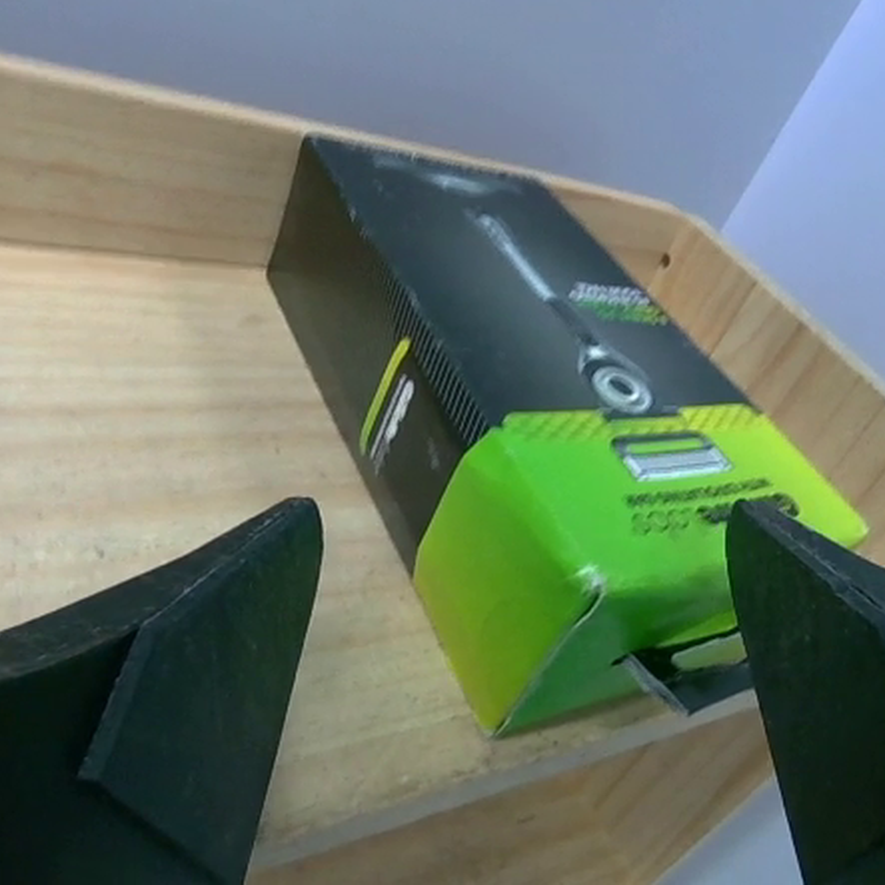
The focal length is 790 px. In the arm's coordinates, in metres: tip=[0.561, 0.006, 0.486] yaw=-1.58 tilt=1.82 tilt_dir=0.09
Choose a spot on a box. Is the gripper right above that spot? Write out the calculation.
Box: pixel (556, 450)
Going straight down, the gripper lands at: (421, 670)
Offset right in the image ≈ 0.012 m
Offset up in the image ≈ 0.025 m
Image right, in the arm's axes = (cos(yaw), sin(yaw)) = (cos(-1.58), sin(-1.58)) = (-0.009, -1.000)
Image up, in the arm's axes = (-sin(yaw), cos(yaw)) = (1.000, -0.009)
Move = offset right * image right + offset up * image up = 0.012 * (-0.009, -1.000) + 0.025 * (1.000, -0.009) = (0.025, -0.012) m
Target = tip + move = (0.561, 0.006) + (0.025, -0.012) = (0.586, -0.006) m
Distance to move = sqrt(0.025^2 + (-0.012)^2) = 0.028 m
Lined up (within 0.02 m)? 0.028 >= 0.02, so no
